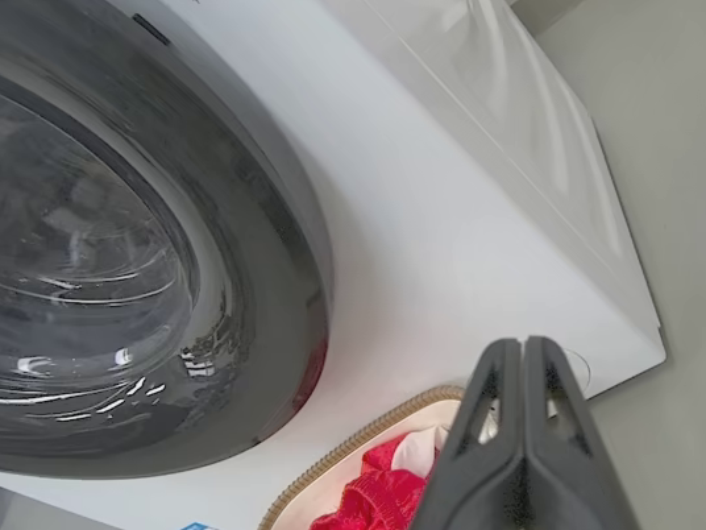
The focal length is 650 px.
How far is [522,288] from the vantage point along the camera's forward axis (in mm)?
465

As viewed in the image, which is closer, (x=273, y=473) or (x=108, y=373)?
(x=108, y=373)

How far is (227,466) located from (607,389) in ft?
1.206

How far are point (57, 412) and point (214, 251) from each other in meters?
0.250

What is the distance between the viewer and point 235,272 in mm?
430

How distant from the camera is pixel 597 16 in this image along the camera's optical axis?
942 mm

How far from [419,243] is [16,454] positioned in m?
0.393

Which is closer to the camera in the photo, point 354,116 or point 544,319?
point 354,116

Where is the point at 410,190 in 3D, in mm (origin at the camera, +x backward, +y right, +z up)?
(-416, 37, 48)

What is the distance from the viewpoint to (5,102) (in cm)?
41.1

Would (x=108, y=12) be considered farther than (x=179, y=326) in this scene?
No

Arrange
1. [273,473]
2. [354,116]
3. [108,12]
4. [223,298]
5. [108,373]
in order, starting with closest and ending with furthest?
[108,12] → [354,116] → [223,298] → [108,373] → [273,473]

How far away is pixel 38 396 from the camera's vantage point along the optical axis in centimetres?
58.4

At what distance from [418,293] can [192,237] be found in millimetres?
157

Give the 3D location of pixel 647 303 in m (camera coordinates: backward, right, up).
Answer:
(-0.531, 0.256, -0.035)

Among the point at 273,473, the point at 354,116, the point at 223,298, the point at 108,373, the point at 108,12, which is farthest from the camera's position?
the point at 273,473

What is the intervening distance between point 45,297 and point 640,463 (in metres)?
0.487

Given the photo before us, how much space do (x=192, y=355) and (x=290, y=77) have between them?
22.7 centimetres

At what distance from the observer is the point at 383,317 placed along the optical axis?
49.9cm

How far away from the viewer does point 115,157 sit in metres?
0.386

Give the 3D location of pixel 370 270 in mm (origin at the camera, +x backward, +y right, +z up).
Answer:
(-467, 14, -4)

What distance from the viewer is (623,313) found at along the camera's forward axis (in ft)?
1.578

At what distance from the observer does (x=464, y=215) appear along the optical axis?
42.5cm
